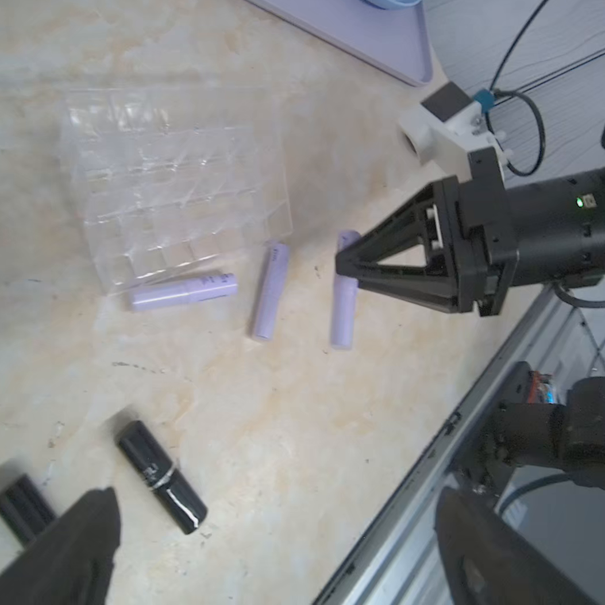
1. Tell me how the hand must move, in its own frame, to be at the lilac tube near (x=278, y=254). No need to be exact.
Shift 1 cm to the right, 4 cm down and 24 cm forward.
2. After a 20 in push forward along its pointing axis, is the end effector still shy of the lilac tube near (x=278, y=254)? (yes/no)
no
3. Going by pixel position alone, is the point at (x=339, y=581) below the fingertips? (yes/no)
Yes.
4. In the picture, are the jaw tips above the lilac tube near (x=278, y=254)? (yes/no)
No.
